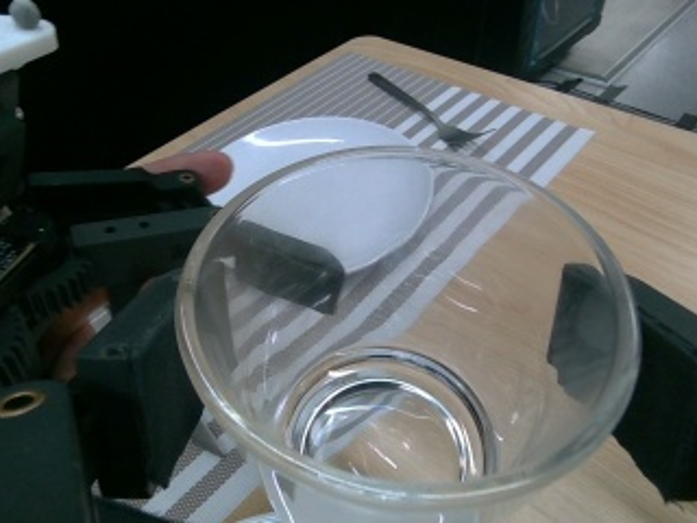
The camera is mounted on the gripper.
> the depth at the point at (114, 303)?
14.6 centimetres
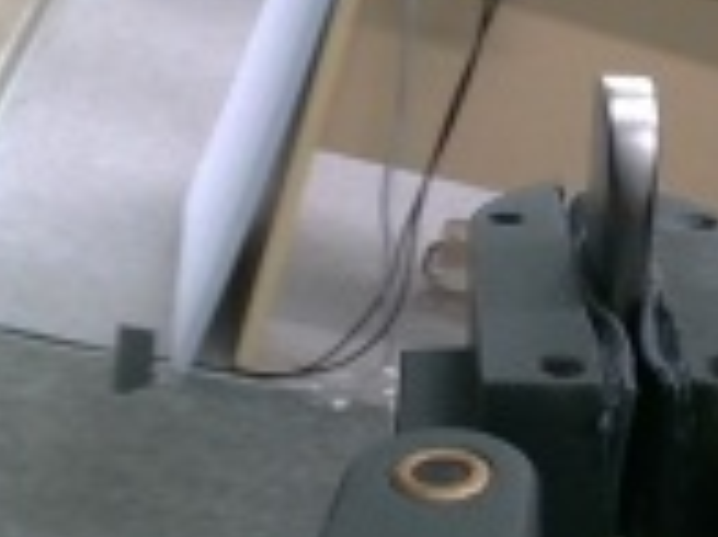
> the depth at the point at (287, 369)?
162.6 centimetres
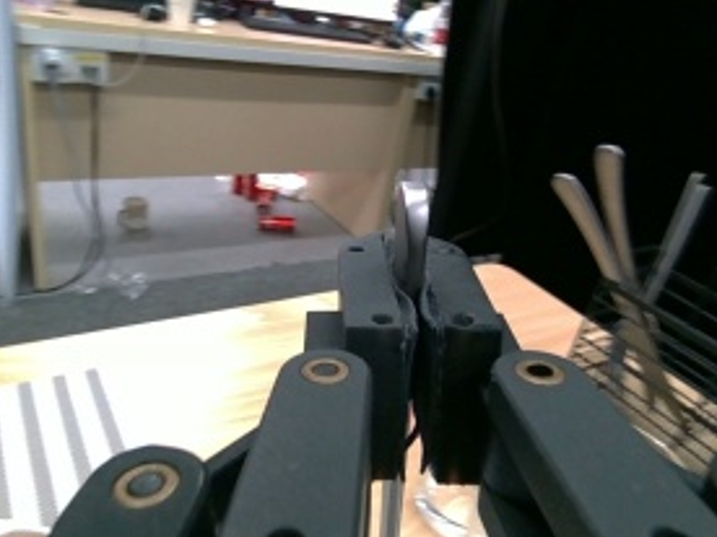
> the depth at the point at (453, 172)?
163.2 centimetres
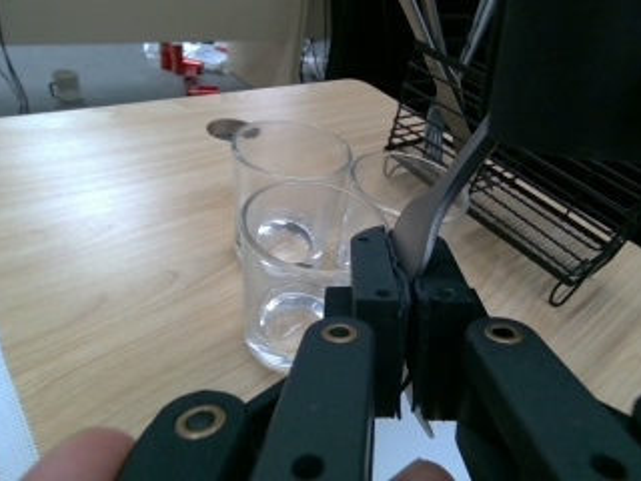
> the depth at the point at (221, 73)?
230.0 centimetres
